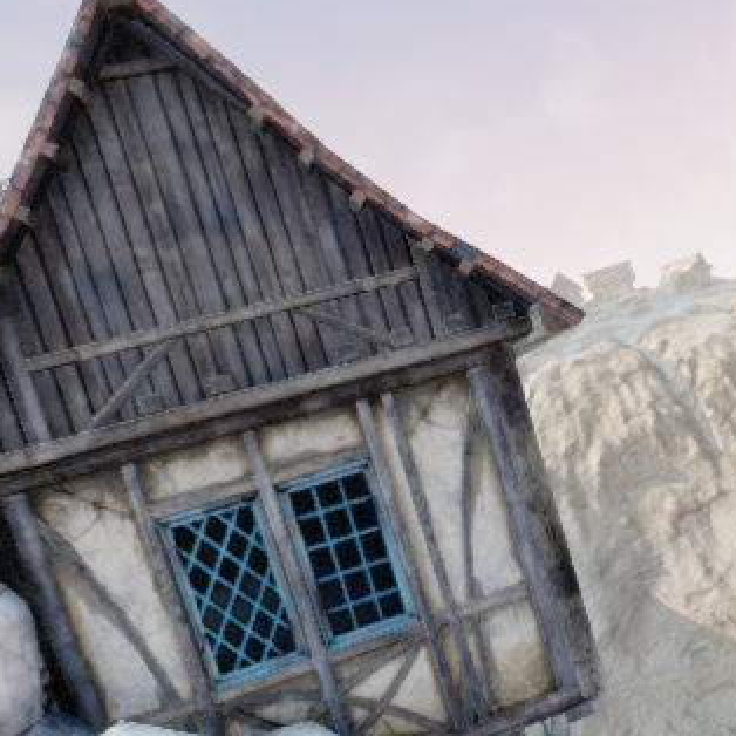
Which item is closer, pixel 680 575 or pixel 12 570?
pixel 12 570

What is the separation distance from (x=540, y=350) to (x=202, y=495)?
55944mm

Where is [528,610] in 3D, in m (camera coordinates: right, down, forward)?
(1.30, 1.97, 5.76)

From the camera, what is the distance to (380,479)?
5.80 m

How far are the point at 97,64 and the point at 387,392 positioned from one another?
9.69 ft

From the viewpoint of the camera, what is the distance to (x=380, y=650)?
18.6ft

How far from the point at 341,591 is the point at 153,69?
3.95 metres

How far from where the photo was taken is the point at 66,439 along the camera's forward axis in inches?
220

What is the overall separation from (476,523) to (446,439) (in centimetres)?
72

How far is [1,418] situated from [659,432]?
36.4m

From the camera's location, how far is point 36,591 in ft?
18.4

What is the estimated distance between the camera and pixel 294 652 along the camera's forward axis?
5.65 metres

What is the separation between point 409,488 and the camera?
19.1ft

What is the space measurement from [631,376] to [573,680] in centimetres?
4076

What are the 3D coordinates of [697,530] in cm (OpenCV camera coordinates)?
(1422, 702, 2991)

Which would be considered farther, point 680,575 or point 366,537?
point 680,575

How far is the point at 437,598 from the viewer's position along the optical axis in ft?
18.8

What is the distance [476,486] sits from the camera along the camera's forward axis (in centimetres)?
586

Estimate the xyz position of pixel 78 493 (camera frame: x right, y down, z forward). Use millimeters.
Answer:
(-2007, 941, 5745)

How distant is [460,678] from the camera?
567cm
